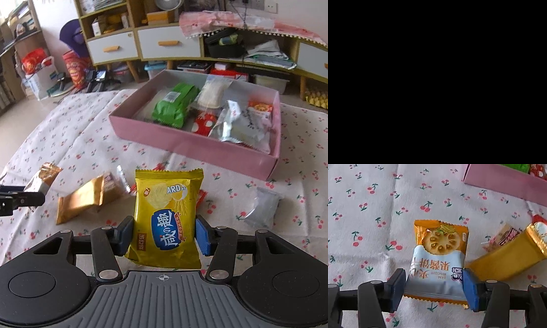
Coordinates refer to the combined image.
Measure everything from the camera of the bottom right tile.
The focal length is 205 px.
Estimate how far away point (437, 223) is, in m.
0.168
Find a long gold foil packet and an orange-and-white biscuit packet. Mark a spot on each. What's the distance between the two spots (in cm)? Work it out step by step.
Long gold foil packet: pixel (506, 258), depth ≈ 19.4 cm
Orange-and-white biscuit packet: pixel (439, 263), depth ≈ 15.3 cm
Difference across the image ≈ 6.8 cm
Depth difference = 19.4 − 15.3 = 4.1 cm
Total distance = √(difference across the image² + depth difference²) = √(6.8² + 4.1²) = 7.9 cm
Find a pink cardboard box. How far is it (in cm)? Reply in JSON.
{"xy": [531, 188], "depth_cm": 27.7}
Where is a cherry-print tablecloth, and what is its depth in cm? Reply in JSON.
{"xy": [339, 192], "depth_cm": 24.8}
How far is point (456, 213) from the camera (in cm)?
25.5
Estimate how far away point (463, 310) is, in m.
0.183
